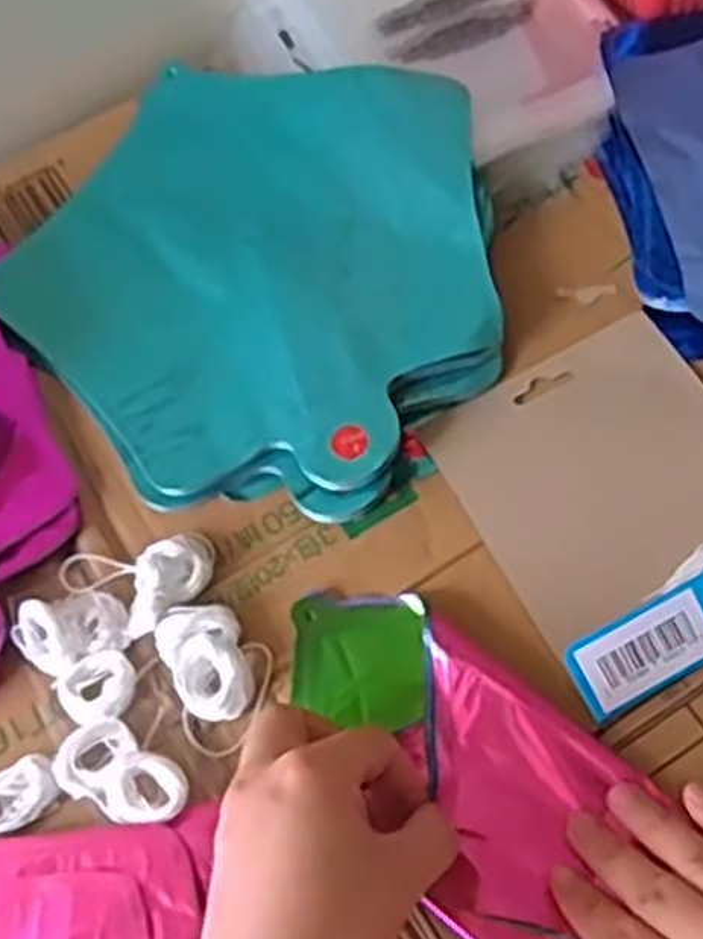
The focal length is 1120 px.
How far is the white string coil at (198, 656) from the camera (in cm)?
42.7
